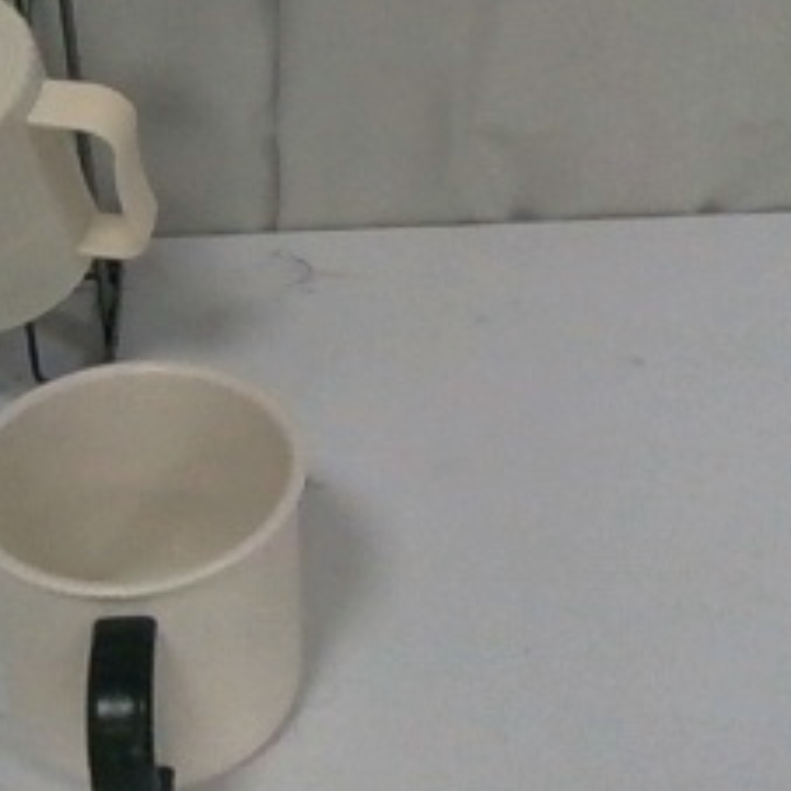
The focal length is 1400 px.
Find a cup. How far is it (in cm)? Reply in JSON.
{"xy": [127, 502], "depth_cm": 43.9}
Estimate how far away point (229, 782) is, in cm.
39.2
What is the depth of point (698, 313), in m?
0.583
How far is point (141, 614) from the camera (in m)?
0.343
